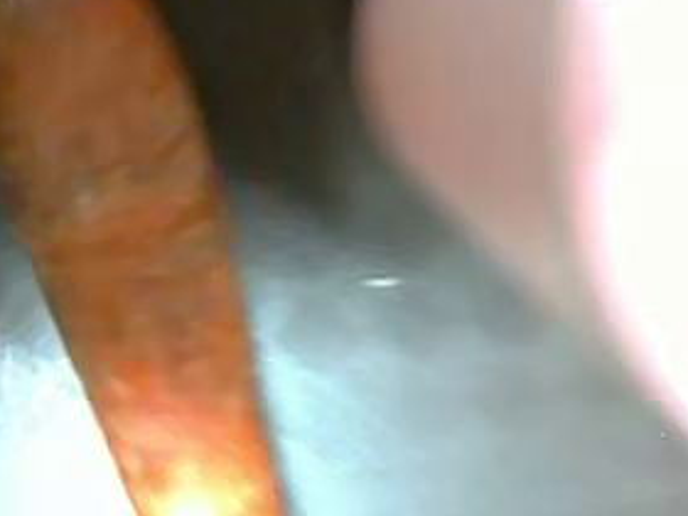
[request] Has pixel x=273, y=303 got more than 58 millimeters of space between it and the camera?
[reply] Yes
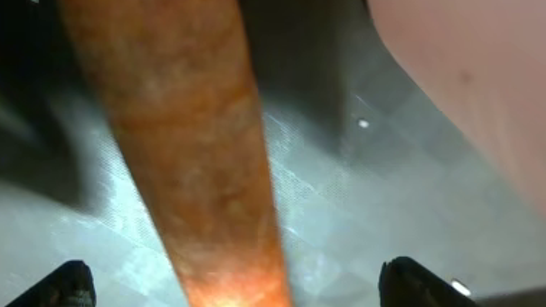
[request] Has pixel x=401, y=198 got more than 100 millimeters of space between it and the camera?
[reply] Yes
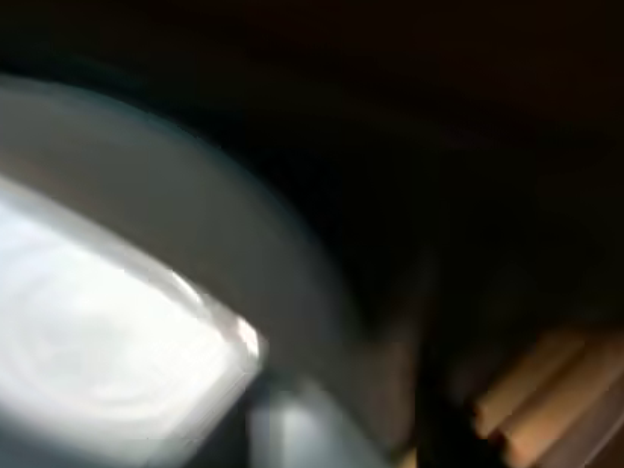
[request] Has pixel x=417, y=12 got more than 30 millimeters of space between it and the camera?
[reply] Yes
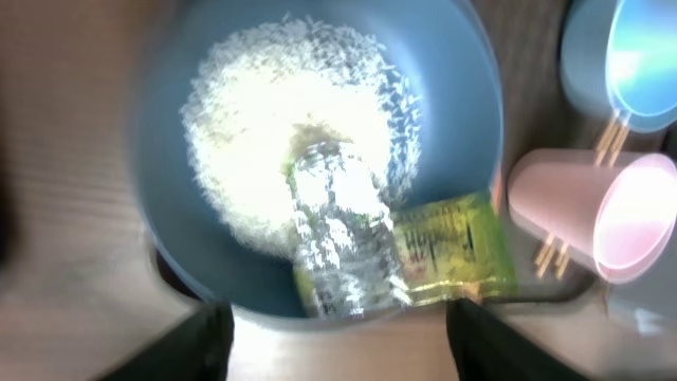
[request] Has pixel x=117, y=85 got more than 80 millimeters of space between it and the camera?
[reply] Yes
